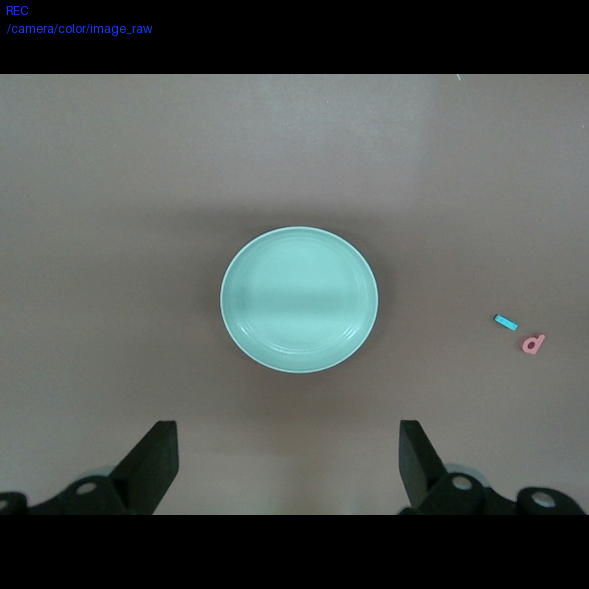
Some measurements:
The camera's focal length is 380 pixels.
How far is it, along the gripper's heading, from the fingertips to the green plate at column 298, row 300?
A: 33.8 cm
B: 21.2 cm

A: 33.8 cm

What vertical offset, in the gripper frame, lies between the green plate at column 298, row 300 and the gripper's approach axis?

1.5 cm up.

